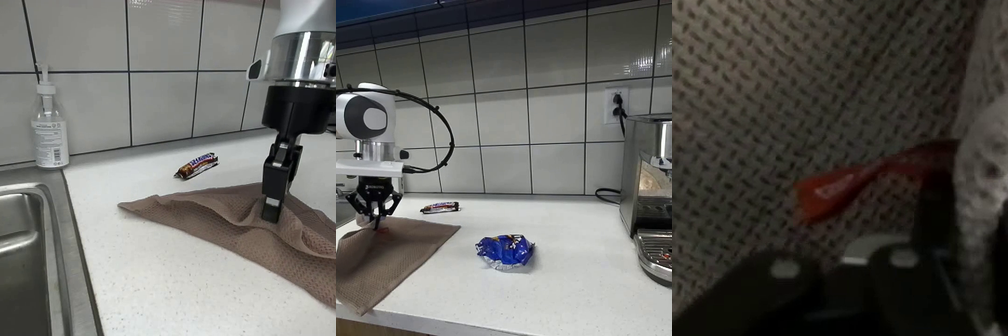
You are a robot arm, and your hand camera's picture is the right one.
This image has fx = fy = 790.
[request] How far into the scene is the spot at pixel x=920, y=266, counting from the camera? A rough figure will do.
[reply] 5 in
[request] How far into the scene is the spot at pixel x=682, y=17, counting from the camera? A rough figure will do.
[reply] 8 in
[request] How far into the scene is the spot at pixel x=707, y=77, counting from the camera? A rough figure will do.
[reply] 8 in
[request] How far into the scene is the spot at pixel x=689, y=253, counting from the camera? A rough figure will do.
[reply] 9 in
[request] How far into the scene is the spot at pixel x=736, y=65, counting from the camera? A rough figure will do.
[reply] 8 in
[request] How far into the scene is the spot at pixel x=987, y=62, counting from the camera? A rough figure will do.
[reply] 6 in
